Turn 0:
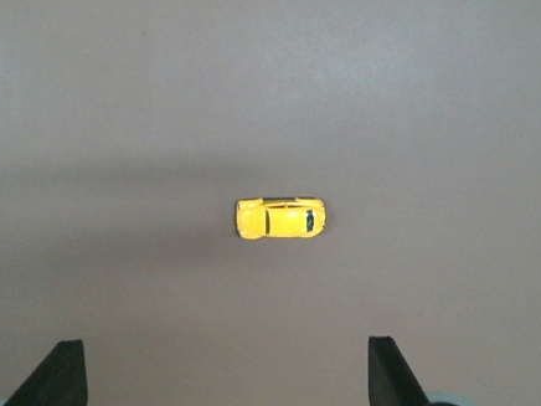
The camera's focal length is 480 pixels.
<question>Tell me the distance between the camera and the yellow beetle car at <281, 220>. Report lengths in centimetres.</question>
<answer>The camera sees the yellow beetle car at <281, 220> at a depth of 56.3 cm.</answer>
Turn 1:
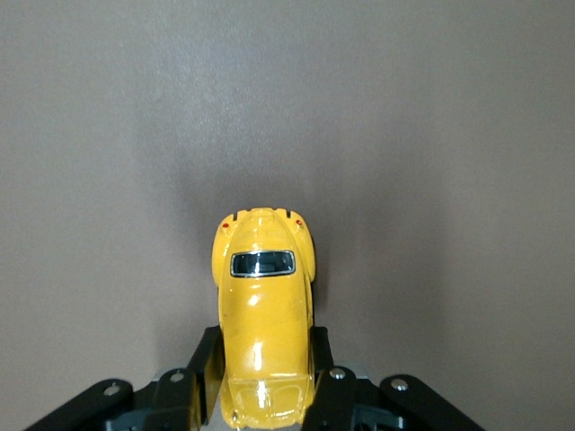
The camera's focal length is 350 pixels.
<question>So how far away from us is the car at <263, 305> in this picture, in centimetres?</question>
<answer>In camera coordinates, the car at <263, 305> has a depth of 13.8 cm.</answer>
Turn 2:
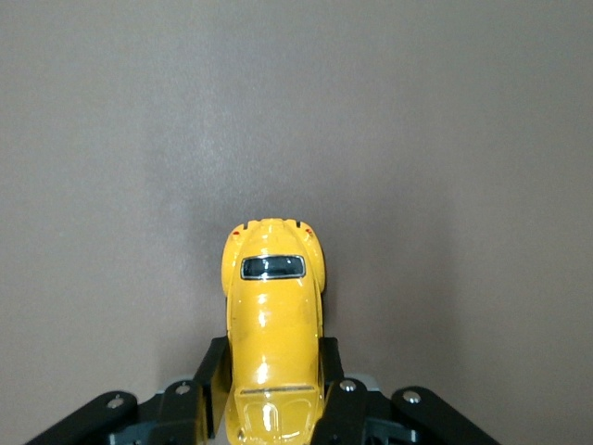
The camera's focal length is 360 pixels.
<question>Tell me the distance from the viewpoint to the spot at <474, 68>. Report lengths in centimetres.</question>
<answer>The estimated depth of the spot at <474, 68> from the camera is 18.5 cm.</answer>
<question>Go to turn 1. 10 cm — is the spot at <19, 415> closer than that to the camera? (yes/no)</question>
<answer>no</answer>
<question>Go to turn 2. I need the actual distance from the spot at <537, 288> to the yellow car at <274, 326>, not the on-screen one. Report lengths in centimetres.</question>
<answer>The Euclidean distance from the spot at <537, 288> to the yellow car at <274, 326> measures 14.0 cm.</answer>
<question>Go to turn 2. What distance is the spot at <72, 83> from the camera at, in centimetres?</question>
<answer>The spot at <72, 83> has a depth from the camera of 17.4 cm.</answer>
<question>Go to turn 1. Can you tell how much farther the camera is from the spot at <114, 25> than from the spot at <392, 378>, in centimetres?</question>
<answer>Compared with the spot at <392, 378>, the spot at <114, 25> is farther from the lens by 4.5 cm.</answer>
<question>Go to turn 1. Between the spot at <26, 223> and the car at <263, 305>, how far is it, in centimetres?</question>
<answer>Measured point to point, the car at <263, 305> and the spot at <26, 223> are 12.4 cm apart.</answer>
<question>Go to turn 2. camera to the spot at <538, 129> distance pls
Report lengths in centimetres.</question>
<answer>The depth of the spot at <538, 129> is 18.6 cm.</answer>
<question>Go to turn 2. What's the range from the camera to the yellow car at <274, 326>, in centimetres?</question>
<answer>The yellow car at <274, 326> sits 14.1 cm from the camera.</answer>
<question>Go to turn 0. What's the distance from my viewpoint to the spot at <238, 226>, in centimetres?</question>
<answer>The z-distance from the camera to the spot at <238, 226> is 57.7 cm.</answer>
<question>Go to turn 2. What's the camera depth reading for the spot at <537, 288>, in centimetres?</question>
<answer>In camera coordinates, the spot at <537, 288> has a depth of 18.4 cm.</answer>
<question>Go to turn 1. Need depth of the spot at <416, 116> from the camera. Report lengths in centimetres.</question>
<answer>Measured from the camera, the spot at <416, 116> is 16.8 cm away.</answer>
